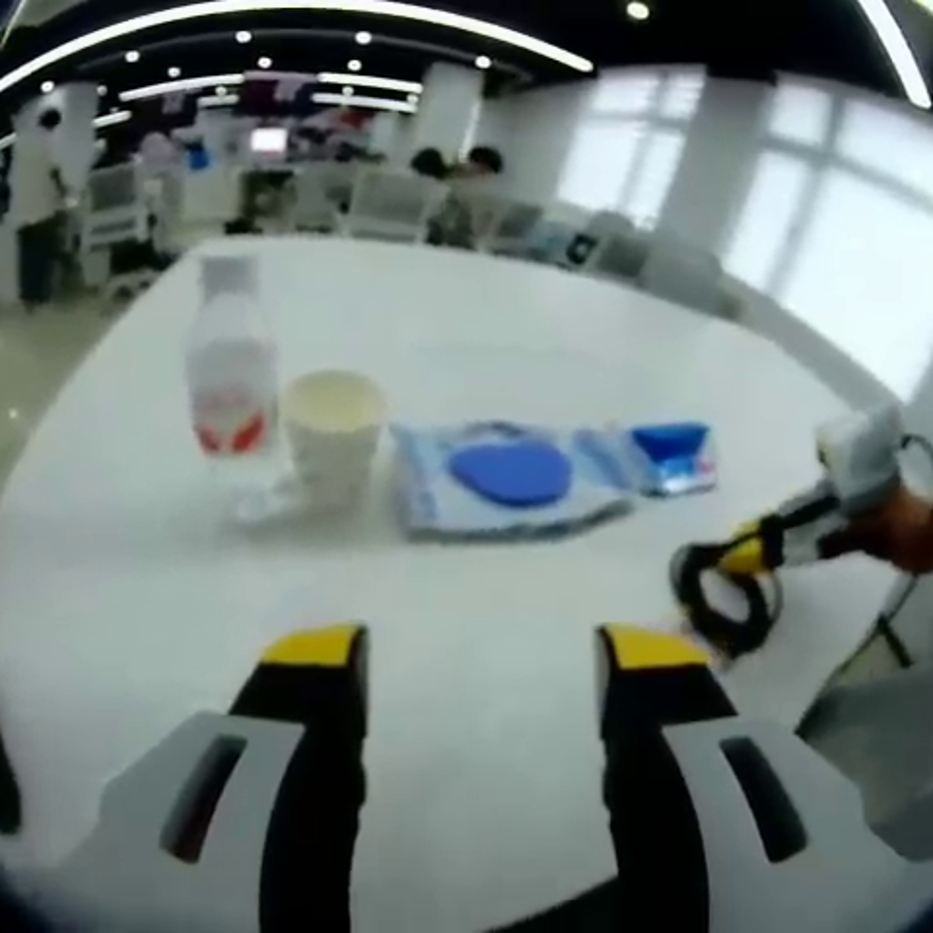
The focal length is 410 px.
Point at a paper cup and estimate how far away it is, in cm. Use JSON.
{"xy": [335, 407], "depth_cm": 24.5}
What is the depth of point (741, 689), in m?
0.228
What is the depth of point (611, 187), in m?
3.116
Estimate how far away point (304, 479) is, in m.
0.251
